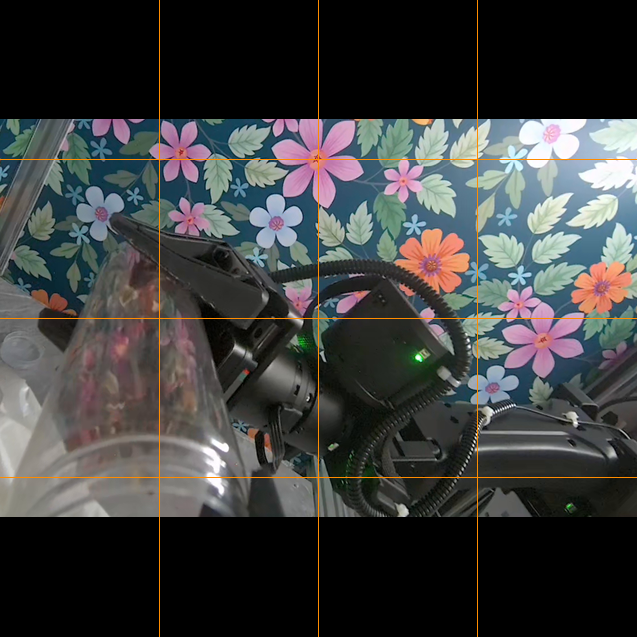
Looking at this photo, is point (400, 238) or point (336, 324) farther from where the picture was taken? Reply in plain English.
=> Point (400, 238).
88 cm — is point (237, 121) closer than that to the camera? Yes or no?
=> Yes.
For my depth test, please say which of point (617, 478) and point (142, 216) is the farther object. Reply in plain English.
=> That's point (142, 216).
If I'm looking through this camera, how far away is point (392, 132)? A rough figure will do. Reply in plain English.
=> It's about 59 cm away.
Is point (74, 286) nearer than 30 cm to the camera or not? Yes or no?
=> No.
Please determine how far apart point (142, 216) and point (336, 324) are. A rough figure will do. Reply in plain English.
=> The distance is about 50 cm.
